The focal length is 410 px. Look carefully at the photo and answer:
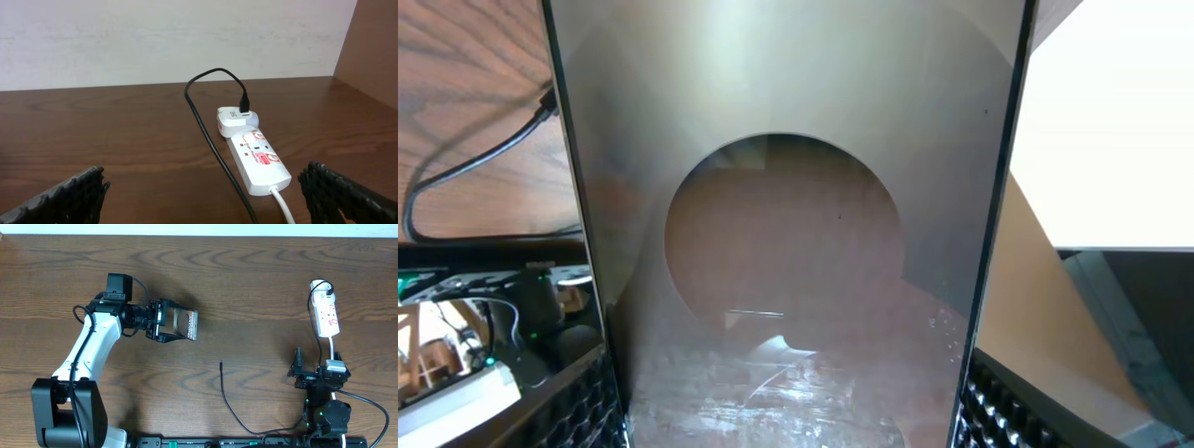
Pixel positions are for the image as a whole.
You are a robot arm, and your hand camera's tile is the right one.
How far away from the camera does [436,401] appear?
39.6 cm

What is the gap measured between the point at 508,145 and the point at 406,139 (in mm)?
52

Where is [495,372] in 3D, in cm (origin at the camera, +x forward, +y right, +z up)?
(39.7, -30.2, -14.7)

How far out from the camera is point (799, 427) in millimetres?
93

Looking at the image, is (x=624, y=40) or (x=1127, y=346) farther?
(x=1127, y=346)

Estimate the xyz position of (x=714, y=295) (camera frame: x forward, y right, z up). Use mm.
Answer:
(84, -18, -15)

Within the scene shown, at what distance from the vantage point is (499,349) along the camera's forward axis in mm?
397

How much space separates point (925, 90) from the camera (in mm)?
70

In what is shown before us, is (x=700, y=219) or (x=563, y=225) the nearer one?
(x=700, y=219)

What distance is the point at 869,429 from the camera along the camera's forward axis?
0.09m

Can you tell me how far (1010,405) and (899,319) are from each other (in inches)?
0.95

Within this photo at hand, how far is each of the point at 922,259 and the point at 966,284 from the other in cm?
1.0

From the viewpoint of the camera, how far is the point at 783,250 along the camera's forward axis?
80 millimetres

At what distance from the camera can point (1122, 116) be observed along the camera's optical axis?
1.810 feet

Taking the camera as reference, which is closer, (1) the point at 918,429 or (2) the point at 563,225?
(1) the point at 918,429

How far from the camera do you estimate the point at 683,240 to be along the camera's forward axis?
0.08m

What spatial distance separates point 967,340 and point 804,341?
34 mm
